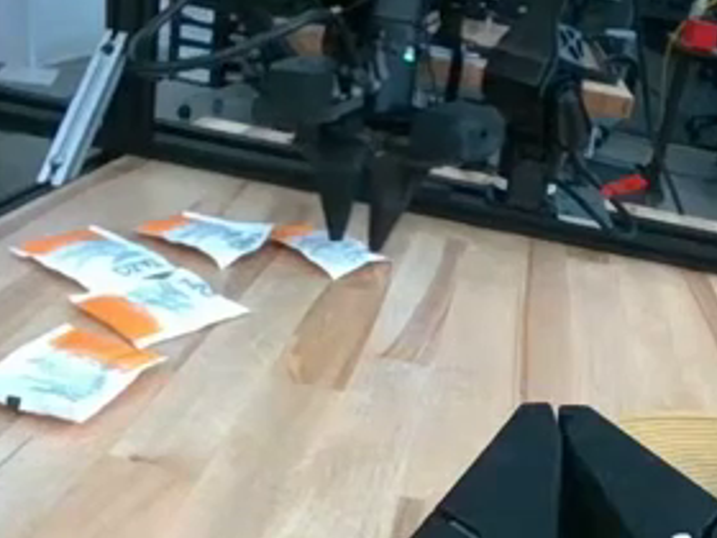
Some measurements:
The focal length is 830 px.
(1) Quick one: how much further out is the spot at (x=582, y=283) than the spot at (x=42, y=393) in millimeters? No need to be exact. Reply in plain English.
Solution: The gap is 234 mm.
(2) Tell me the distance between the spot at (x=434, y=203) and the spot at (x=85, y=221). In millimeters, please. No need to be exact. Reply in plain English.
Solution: 291 mm
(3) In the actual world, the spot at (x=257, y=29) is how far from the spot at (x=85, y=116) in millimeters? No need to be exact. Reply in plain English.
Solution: My estimate is 230 mm.
